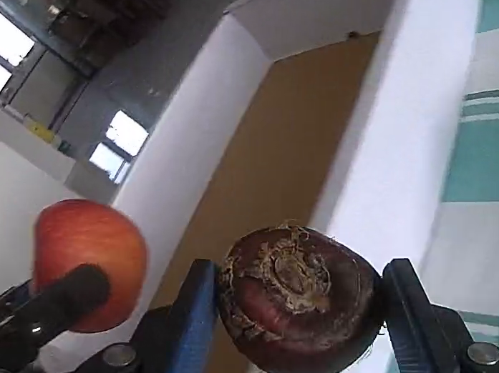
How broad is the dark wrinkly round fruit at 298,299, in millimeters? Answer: About 44 millimeters.
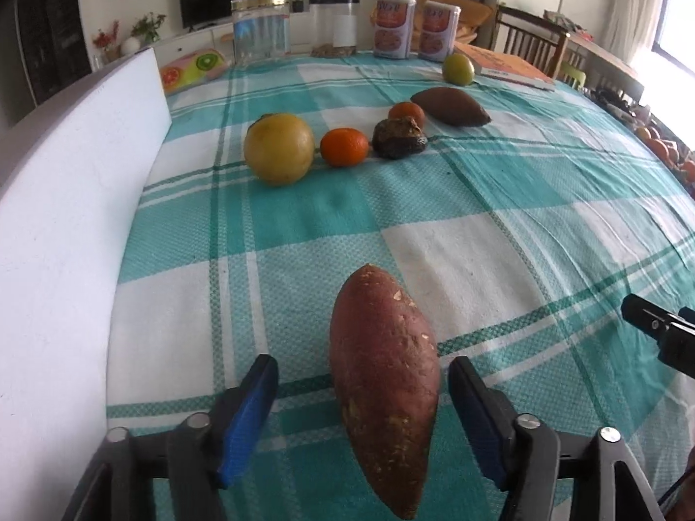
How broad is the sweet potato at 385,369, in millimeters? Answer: About 34 millimeters.
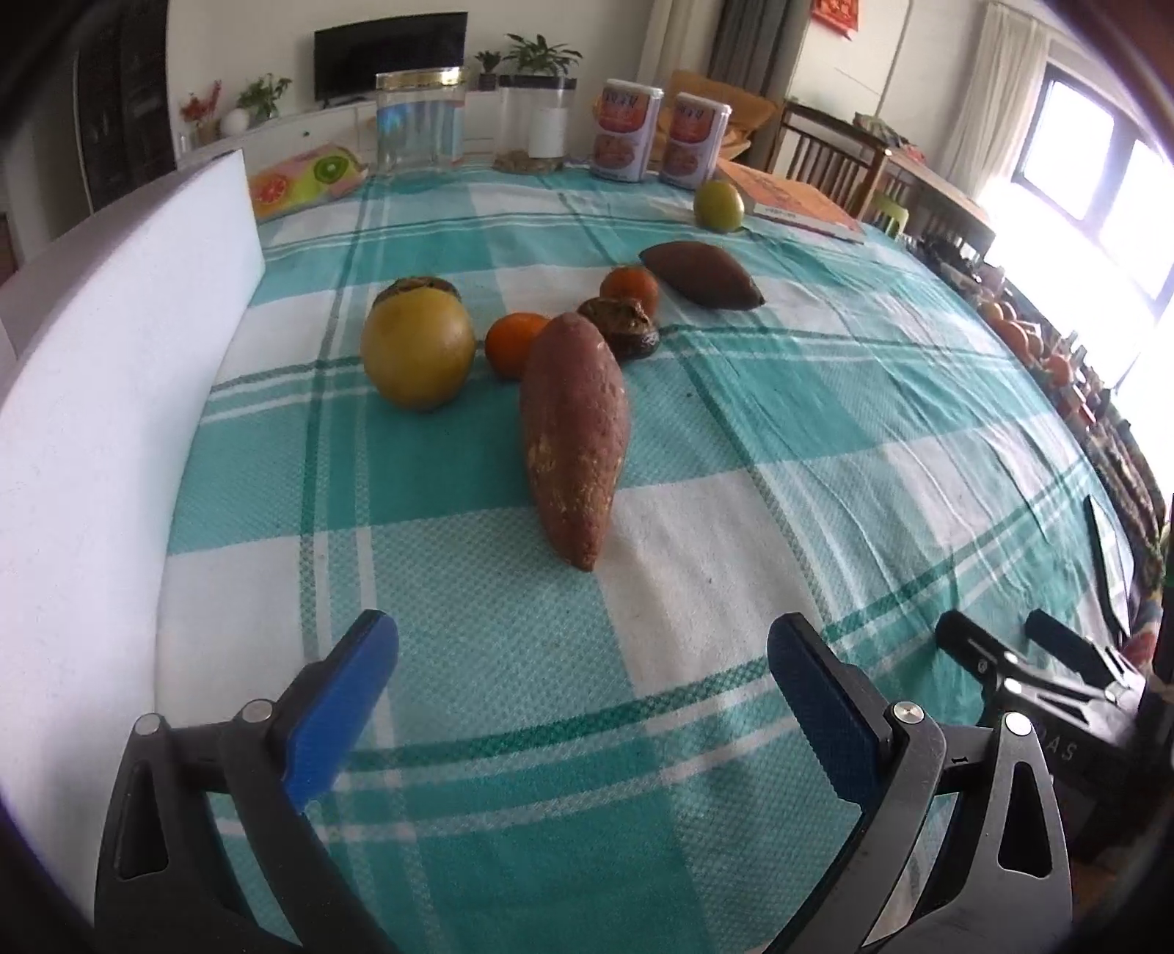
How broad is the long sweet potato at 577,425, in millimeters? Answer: About 36 millimeters.
